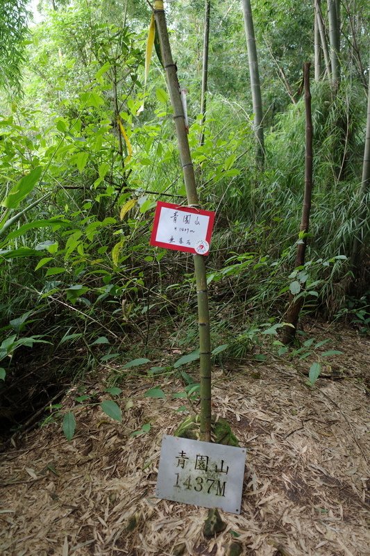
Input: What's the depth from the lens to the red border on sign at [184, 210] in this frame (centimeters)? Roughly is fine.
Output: 195 cm
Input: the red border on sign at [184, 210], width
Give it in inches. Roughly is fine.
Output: 8 in
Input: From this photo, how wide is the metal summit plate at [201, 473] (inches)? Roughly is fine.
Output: 12 in
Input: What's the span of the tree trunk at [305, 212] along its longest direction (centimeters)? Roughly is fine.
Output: 139 cm
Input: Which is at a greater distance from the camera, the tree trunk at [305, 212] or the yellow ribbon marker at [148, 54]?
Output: the tree trunk
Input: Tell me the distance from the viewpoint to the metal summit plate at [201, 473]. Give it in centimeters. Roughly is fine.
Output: 202 cm
